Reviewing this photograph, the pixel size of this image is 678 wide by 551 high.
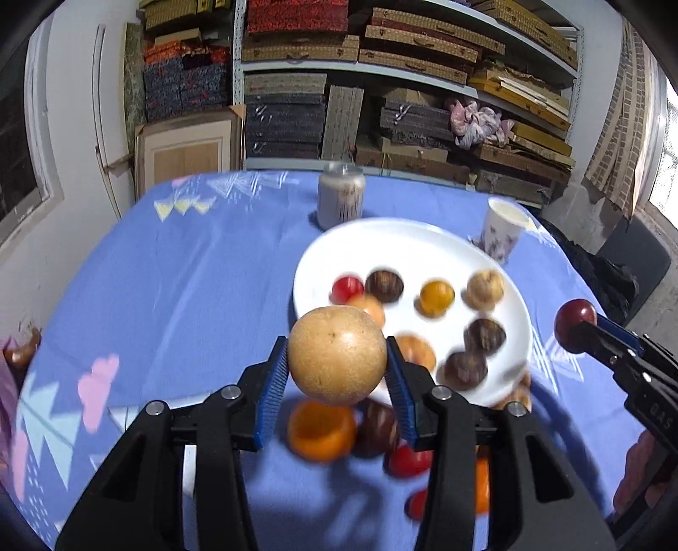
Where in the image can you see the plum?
(573, 321)

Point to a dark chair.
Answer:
(636,263)

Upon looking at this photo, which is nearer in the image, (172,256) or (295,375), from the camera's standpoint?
(295,375)

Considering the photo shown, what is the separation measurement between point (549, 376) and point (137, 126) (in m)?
1.770

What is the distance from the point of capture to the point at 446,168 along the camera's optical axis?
119.0 cm

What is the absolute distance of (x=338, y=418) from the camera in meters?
0.148

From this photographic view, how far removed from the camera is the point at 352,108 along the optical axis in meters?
1.054

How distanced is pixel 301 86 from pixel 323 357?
1.282m

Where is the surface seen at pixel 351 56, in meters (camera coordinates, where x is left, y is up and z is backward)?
(-0.073, 0.986, -0.839)

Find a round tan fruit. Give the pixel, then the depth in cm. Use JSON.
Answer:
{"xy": [337, 354], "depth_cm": 9.5}

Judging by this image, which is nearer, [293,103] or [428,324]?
[428,324]

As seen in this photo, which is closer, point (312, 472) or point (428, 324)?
point (312, 472)

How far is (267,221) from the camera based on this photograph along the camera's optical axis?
378mm

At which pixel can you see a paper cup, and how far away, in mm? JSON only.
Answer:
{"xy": [507, 231], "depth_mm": 304}

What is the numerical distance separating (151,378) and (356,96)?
1291 mm

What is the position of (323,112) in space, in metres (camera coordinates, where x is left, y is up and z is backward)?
(0.054, 0.794, -1.059)

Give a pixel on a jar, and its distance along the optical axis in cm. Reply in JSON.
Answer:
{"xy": [341, 195], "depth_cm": 32.4}

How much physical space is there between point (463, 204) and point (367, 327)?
490 millimetres

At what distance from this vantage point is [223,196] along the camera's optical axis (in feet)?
1.414

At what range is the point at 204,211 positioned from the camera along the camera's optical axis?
38.9cm

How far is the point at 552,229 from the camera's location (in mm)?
1164

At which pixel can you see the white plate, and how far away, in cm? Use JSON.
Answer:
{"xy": [335, 250], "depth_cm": 29.5}

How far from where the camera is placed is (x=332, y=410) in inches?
5.95
